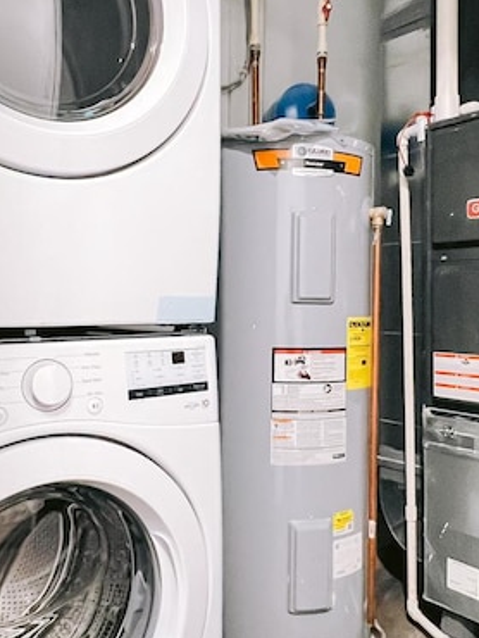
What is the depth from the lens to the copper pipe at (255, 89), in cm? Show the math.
Edges: (254, 44), (255, 125)
Real span across the view ~ 23.3 cm
Span in pixels = sqrt((255 - 254)**2 + (125 - 44)**2) = 81 px
Focal length ~ 600 px
Distance = focal length * real span / span in pixels = 600 * 23.3 / 81 = 172.6 cm
